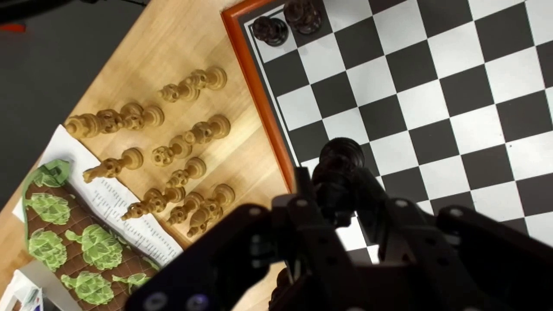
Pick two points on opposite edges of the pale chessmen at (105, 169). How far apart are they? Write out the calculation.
Physical span: about 8.4 cm
Edges: (83, 178), (142, 155)
Span in the image = sqrt((142 - 83)^2 + (178 - 155)^2) = 63 px
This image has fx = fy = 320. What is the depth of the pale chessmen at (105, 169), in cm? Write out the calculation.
Distance = focal length * physical span / span in the image = 320 * 8.4 / 63 = 42.7 cm
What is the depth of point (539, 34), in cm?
28.1
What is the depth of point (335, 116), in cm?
34.4
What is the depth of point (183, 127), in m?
0.415
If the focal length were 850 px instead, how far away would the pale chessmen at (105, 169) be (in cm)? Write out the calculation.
Distance = focal length * physical span / span in the image = 850 * 8.4 / 63 = 113.3 cm
